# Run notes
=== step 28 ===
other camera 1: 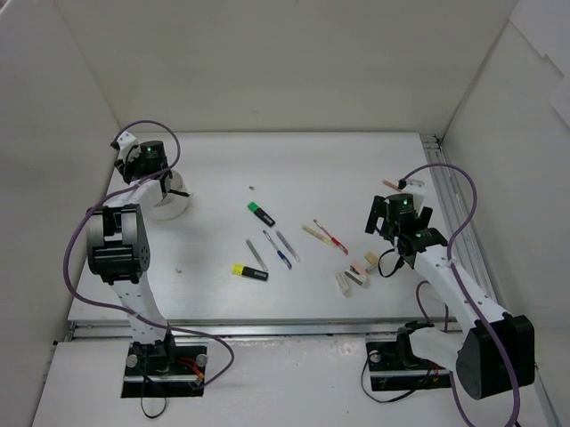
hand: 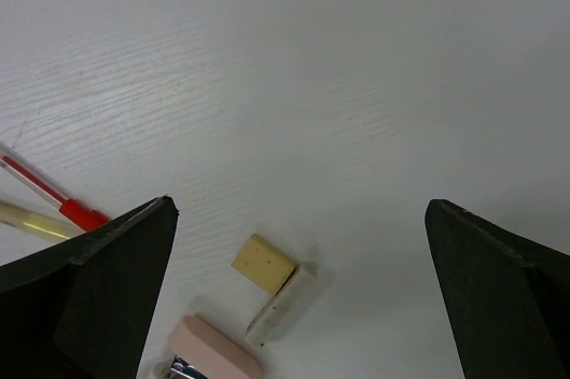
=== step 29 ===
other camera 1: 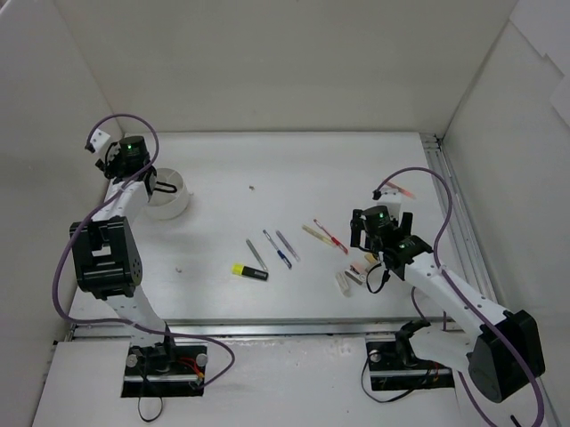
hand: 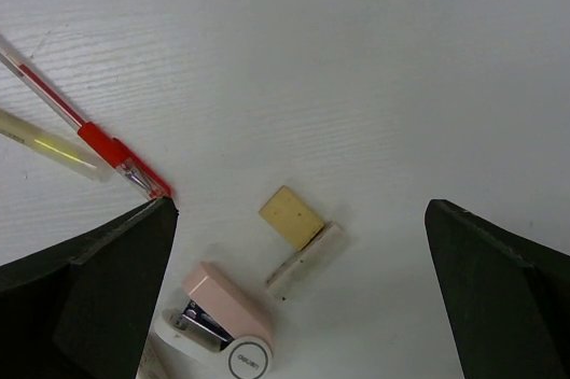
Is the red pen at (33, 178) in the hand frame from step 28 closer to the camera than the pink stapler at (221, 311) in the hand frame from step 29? no
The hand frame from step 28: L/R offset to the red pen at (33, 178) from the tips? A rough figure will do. left 6 inches
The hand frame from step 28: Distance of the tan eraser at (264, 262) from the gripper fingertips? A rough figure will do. approximately 4 inches
